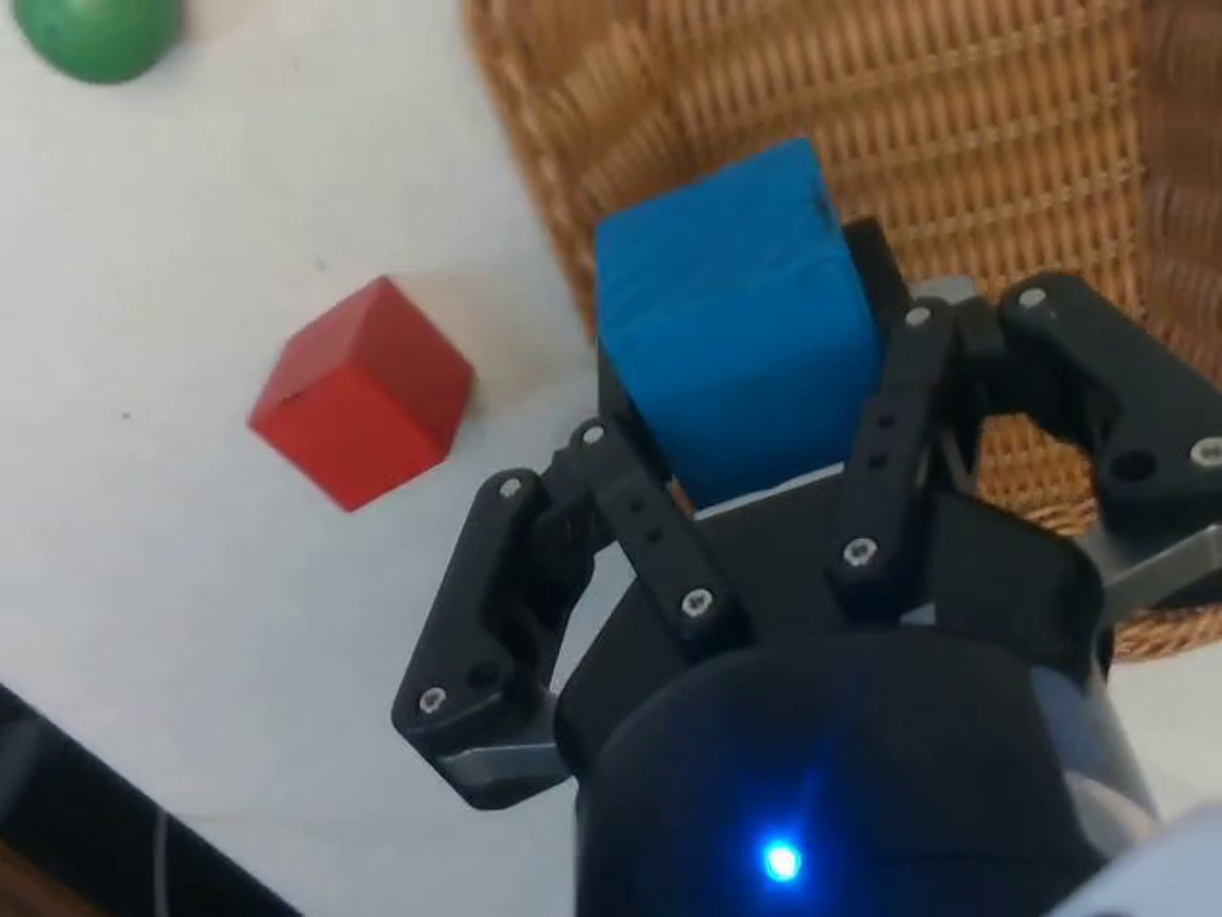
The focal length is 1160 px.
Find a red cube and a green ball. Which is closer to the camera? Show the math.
Red cube: at (363, 400), depth ≈ 37.1 cm
Green ball: at (96, 39), depth ≈ 31.1 cm
Depths: 31.1 < 37.1
Closer: green ball
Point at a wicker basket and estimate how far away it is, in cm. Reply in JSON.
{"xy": [995, 128], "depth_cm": 32.9}
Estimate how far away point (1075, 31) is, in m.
0.311
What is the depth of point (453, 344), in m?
0.416
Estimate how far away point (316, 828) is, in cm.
64.2
